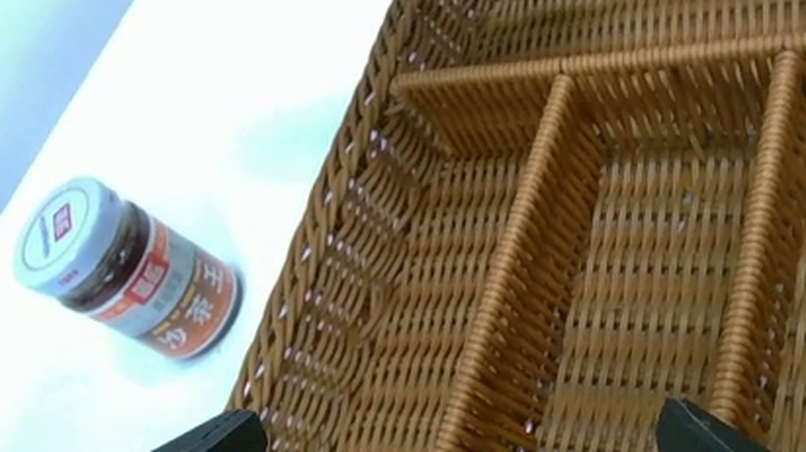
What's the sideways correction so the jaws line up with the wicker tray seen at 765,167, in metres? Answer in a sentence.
Laterally, the wicker tray seen at 765,167 lies away from the gripper tips by 0.093 metres right.
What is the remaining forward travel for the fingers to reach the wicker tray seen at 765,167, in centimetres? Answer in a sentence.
The approach depth from the fingertips to the wicker tray seen at 765,167 is about 10.8 centimetres.
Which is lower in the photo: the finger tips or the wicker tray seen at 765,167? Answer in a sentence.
The finger tips are lower in the photo.
